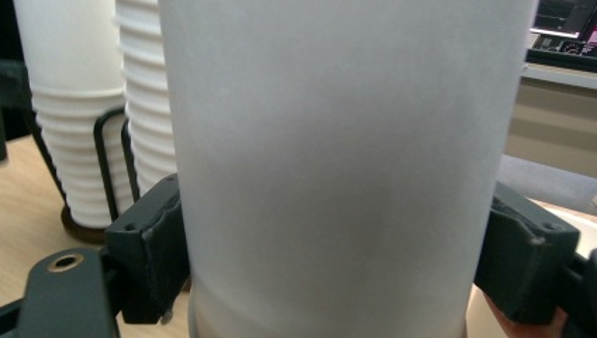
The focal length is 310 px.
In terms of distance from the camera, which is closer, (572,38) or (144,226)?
(144,226)

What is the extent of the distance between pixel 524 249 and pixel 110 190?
0.944 feet

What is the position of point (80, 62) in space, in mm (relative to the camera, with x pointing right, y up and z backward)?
(-157, 77, -220)

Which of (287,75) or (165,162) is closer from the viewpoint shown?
(287,75)

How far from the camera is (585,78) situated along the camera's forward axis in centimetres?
118.6

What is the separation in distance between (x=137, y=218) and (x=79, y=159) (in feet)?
0.765

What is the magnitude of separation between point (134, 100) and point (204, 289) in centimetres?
15.6

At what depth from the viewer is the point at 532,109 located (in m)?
1.325

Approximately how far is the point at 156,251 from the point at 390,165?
5.2cm

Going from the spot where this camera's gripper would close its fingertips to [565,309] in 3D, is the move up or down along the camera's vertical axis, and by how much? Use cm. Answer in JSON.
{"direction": "down", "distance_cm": 2.2}

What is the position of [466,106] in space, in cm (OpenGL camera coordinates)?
(2.5, 0.9, -4.4)

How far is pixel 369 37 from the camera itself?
1.51 inches

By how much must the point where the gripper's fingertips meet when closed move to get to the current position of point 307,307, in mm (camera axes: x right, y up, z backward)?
(-7, -19, 57)

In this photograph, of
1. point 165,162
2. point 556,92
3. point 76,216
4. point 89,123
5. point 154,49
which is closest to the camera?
point 154,49

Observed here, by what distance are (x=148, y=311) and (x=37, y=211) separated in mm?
341

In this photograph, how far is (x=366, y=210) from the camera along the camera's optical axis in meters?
0.048

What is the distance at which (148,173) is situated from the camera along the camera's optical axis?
0.691ft

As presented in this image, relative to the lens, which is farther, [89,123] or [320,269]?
[89,123]

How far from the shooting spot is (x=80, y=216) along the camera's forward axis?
0.918 ft

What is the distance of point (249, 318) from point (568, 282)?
0.064m

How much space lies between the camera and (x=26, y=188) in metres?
0.344

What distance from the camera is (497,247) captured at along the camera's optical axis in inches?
2.80

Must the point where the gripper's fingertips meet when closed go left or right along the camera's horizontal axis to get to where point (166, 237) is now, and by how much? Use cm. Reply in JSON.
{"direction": "left", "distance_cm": 3.8}

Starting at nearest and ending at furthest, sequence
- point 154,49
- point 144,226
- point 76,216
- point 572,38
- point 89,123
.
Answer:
1. point 144,226
2. point 154,49
3. point 89,123
4. point 76,216
5. point 572,38

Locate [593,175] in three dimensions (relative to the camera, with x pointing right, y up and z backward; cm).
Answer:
(129.7, -2.9, -133.4)

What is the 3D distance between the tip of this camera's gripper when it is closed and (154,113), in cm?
12.5

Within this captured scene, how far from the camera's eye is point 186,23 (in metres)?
0.046
